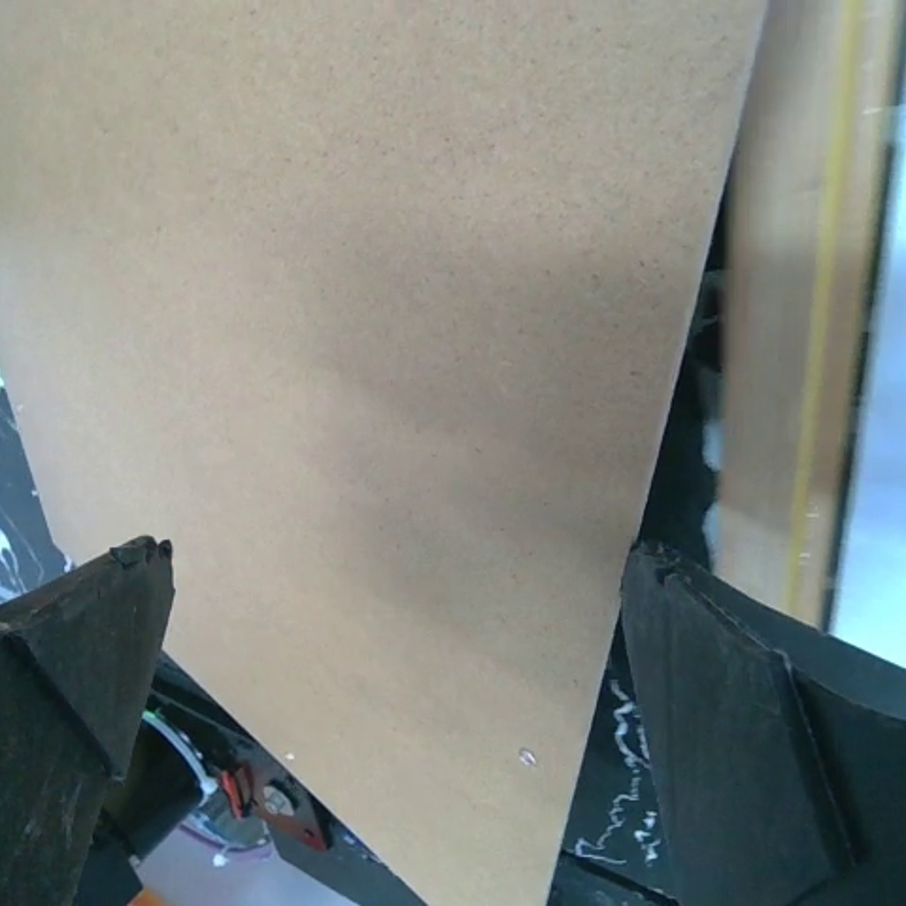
If we only count the gripper's forward direction, how far is the thin brown board at pixel (822, 93) from the fingertips?
1. 4.6 cm
2. 9.1 cm
Answer: 1
Does the end effector have to travel left to line up with the thin brown board at pixel (822, 93)?
1. No
2. Yes
Answer: 1
I need to line up with the brown backing board at pixel (333, 216). How far sideways? (Unit: cm)
Answer: 1.4 cm to the left
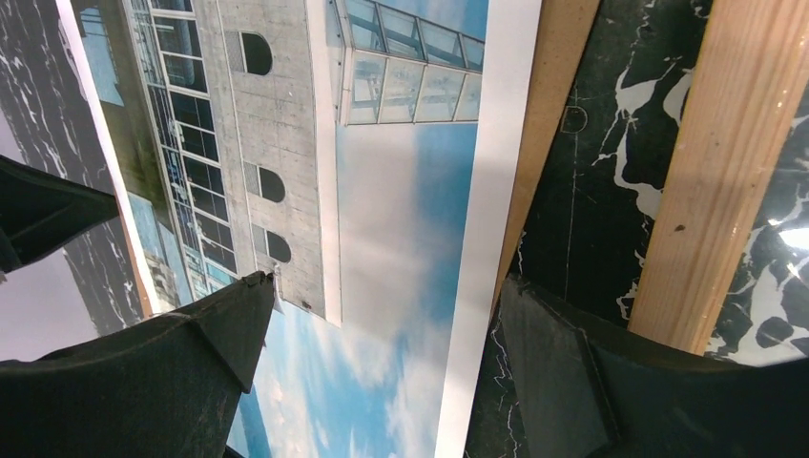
Does the end effector have to travel left to line up with the thin brown board at pixel (751, 73)?
1. No
2. Yes
Answer: 1
